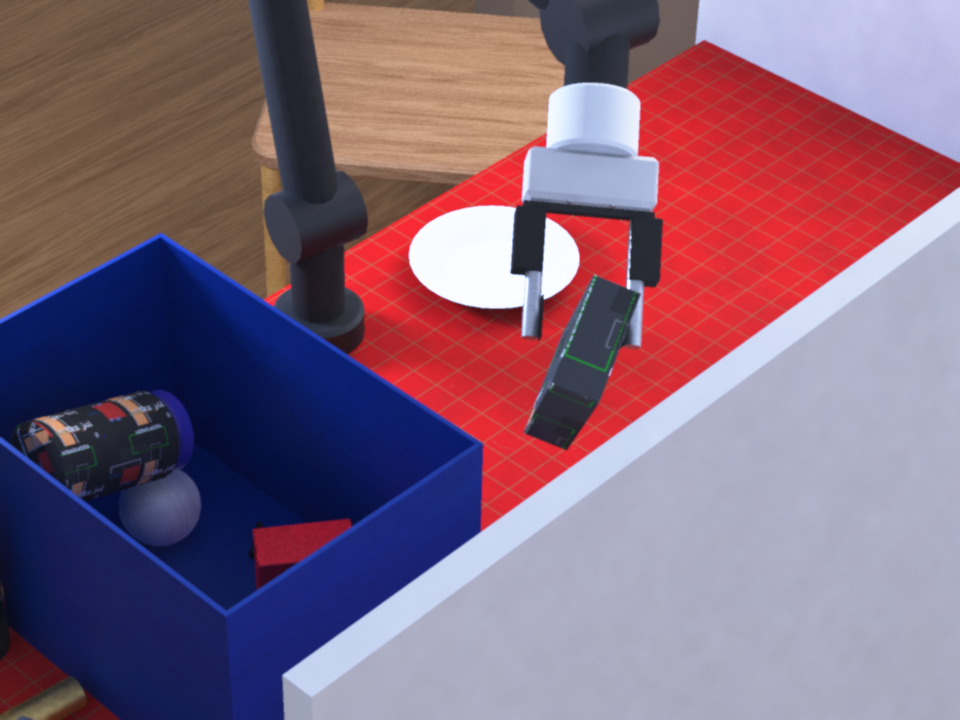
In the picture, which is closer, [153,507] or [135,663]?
[135,663]

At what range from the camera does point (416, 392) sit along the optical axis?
7.053 feet

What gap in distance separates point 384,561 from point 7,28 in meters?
2.800

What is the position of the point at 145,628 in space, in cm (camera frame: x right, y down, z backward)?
(-24.9, 20.0, -172.1)

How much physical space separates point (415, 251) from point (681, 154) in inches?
13.69

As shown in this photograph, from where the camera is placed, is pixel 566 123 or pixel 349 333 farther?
pixel 349 333

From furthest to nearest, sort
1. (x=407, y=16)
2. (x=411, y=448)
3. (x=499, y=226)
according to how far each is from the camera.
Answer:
(x=407, y=16) > (x=499, y=226) > (x=411, y=448)

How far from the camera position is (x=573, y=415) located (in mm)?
1760

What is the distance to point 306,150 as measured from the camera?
2.067m

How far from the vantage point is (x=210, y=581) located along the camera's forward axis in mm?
1949

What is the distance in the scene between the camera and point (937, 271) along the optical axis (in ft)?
4.582

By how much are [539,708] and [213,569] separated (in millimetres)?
742

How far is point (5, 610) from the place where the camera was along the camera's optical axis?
1869mm

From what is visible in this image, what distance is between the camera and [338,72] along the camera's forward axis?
336.1 centimetres

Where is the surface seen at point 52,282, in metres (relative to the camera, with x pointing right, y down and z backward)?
(-0.687, -0.124, -3.713)

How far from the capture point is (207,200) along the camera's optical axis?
3.896 metres

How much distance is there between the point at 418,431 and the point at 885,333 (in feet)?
1.725
